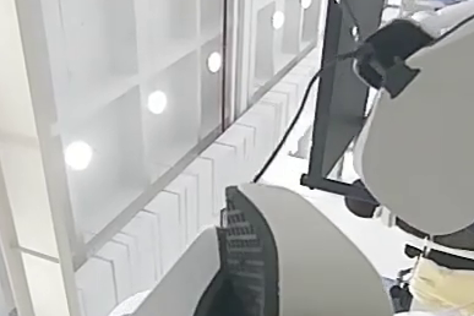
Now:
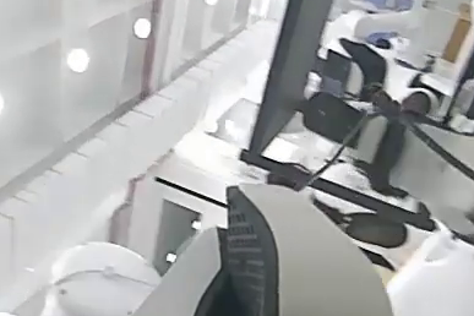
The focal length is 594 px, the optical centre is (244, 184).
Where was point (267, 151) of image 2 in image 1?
[333, 172]
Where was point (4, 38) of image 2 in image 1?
[86, 92]
